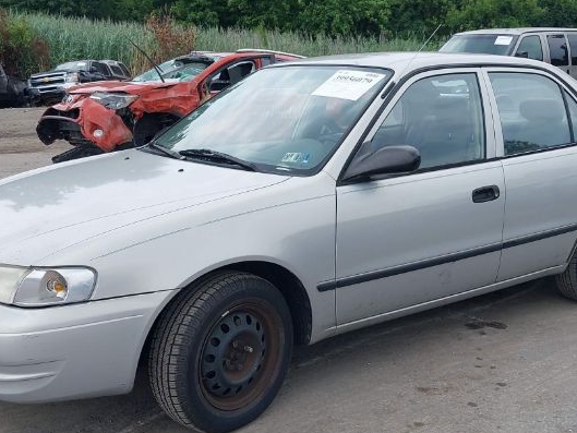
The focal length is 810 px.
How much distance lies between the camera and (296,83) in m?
4.65

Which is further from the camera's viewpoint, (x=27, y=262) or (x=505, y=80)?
(x=505, y=80)

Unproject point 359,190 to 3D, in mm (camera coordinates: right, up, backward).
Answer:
(343, 126, -3952)

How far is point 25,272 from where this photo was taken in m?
3.19

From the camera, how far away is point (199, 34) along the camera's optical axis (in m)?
28.4

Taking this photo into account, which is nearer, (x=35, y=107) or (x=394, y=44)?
(x=35, y=107)

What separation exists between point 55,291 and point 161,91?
7508 millimetres

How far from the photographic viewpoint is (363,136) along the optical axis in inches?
160

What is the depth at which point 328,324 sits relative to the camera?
13.0 ft

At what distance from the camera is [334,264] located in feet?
12.7

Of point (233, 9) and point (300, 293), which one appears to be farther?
point (233, 9)

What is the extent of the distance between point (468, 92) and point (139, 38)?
25073mm

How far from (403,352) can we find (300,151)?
1.35 m

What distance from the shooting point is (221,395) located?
359 cm

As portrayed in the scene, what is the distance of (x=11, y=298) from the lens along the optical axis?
3.18m

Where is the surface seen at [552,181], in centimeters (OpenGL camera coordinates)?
(156, 20, -482)

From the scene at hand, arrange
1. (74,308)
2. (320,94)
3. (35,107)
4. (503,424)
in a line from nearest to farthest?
(74,308)
(503,424)
(320,94)
(35,107)

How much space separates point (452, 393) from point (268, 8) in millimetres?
35195

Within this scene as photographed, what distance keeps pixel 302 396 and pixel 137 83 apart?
7.93 metres

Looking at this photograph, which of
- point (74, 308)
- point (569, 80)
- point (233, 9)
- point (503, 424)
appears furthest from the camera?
point (233, 9)

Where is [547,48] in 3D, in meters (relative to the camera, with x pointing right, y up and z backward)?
(4.51, 2.92, -14.34)

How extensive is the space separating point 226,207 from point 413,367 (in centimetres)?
153

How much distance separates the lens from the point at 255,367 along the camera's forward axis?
3686 millimetres
